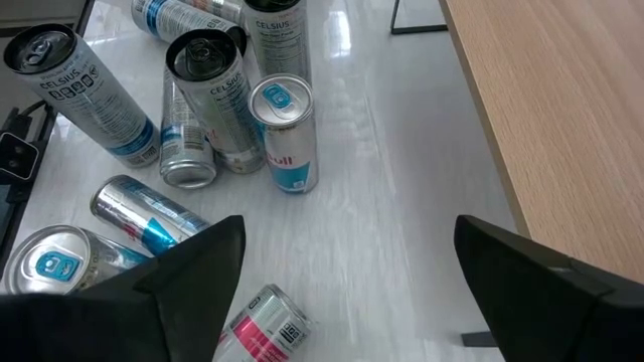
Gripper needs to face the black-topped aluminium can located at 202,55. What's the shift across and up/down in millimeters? left 102, then up 57
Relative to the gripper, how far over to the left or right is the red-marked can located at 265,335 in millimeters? left 54
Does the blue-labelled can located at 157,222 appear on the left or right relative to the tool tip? left
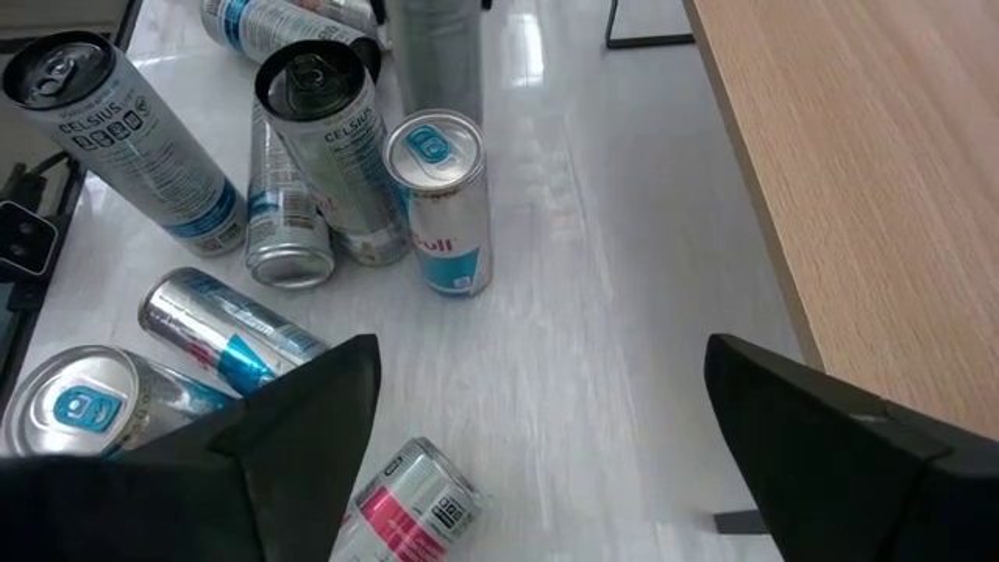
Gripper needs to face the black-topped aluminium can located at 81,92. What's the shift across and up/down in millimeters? left 216, then up 55
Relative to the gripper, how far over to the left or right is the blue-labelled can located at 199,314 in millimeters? left 195
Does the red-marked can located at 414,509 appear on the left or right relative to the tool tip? left
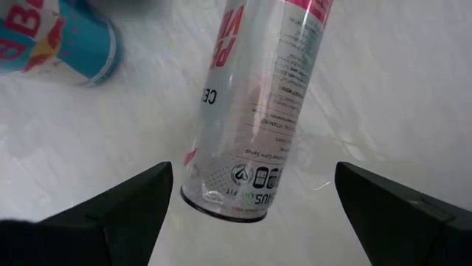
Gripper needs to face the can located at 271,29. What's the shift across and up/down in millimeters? right 6, then up 61
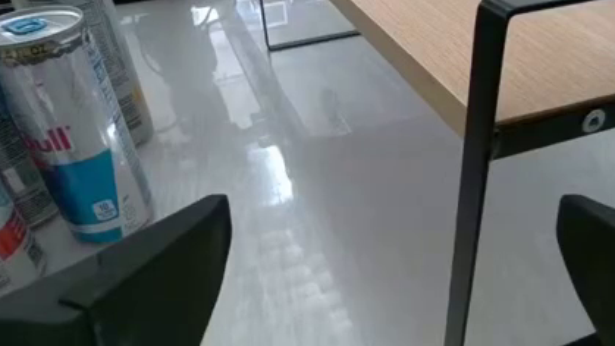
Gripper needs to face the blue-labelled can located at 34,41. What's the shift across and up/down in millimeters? left 160, then up 21
